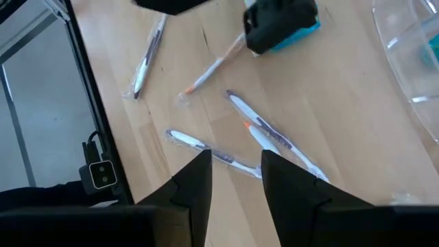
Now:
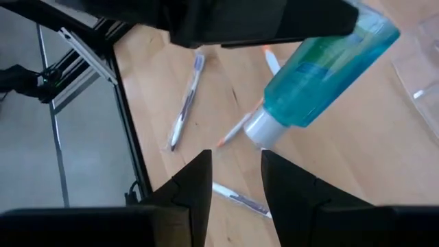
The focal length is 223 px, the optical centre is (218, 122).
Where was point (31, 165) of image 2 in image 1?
out of view
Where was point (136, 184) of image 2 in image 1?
[96, 134]
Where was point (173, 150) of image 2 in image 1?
[136, 98]
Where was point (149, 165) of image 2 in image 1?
[110, 113]
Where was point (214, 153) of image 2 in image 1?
[181, 101]
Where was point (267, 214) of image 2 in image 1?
[233, 162]
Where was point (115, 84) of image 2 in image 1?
[67, 20]
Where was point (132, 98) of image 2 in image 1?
[89, 38]
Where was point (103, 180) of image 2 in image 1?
[67, 137]
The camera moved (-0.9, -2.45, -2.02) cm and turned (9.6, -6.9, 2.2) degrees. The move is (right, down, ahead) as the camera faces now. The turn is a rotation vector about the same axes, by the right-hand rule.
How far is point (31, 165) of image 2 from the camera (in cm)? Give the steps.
Match in image 1: out of view, so can't triangulate
Depth ≈ 221.1 cm
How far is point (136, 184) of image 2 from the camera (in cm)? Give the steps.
Match in image 1: (96, 134)
Lens distortion: small
With the camera's turn undone = (96, 134) rotated by (-9.6, 6.9, -2.2) degrees = (128, 175)
Parallax in y = 175 − 184 = -9 px, too small to triangulate
Depth ≈ 44.4 cm
